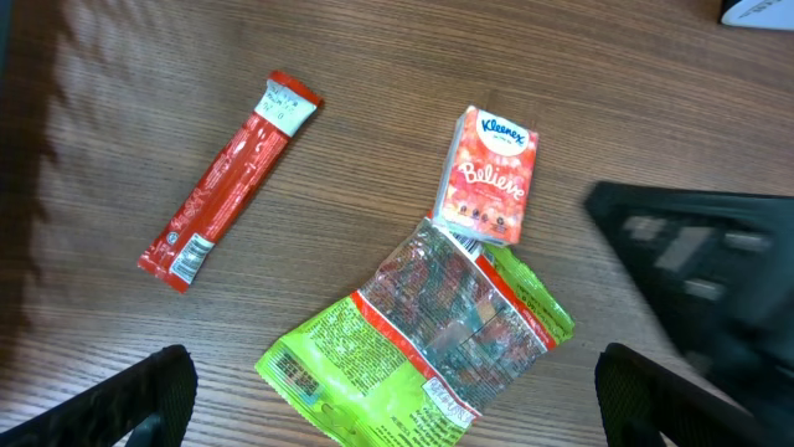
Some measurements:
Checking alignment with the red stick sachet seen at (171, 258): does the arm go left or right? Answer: left
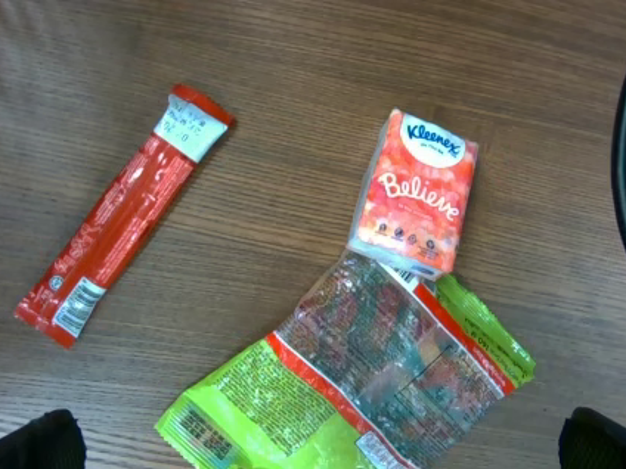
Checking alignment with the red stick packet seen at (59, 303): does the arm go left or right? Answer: left
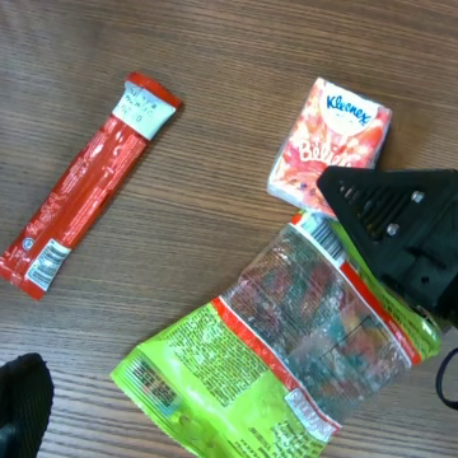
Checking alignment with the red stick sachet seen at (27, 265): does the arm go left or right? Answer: left
